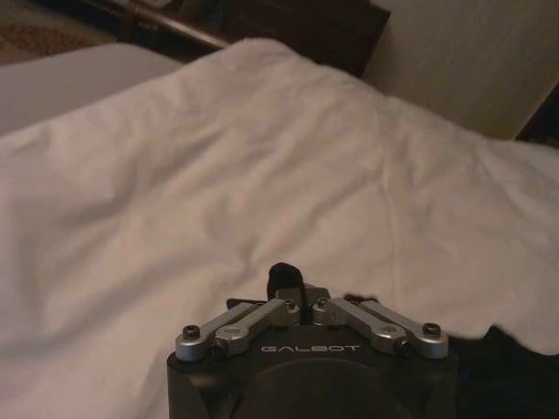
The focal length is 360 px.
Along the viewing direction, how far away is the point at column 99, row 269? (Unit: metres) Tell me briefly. Approximately 0.305 metres.
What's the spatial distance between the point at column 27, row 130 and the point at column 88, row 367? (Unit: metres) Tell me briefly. 0.276 metres
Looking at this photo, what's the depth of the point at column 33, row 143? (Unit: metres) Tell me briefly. The point at column 33, row 143 sits about 0.370 metres away.
